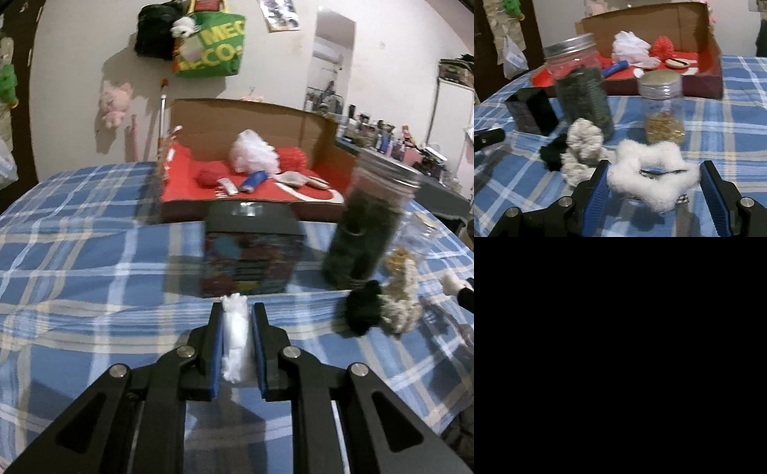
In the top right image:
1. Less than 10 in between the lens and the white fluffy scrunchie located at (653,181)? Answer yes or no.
yes
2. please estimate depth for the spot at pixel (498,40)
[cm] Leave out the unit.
115.6
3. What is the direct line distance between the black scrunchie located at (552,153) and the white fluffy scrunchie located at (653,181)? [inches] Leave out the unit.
5.3
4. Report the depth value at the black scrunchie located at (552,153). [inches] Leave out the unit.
7.9
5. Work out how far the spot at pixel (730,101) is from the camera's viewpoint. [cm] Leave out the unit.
24.4
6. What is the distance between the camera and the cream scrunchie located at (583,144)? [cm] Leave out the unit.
18.0
